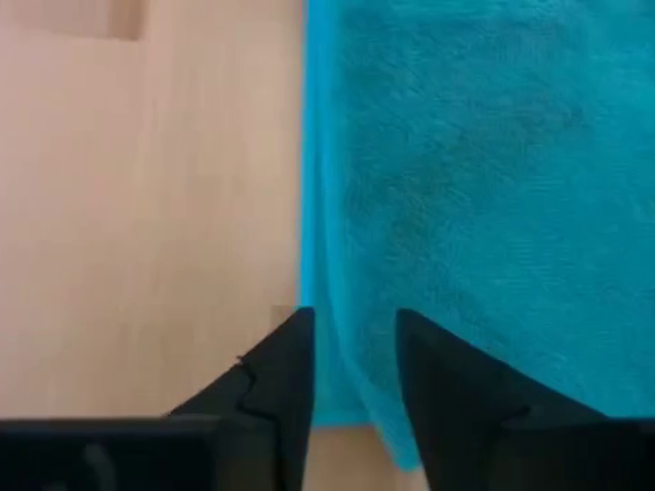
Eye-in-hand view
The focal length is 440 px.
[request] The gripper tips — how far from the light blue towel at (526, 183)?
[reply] about 70 mm
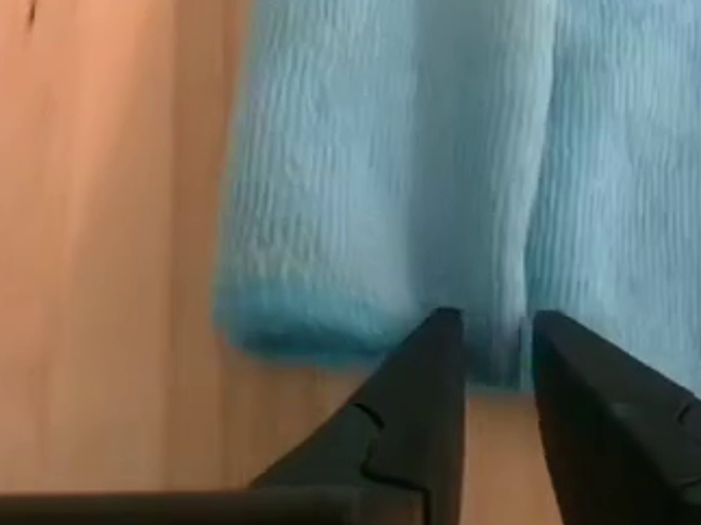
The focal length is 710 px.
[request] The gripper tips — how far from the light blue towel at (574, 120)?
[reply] about 44 mm
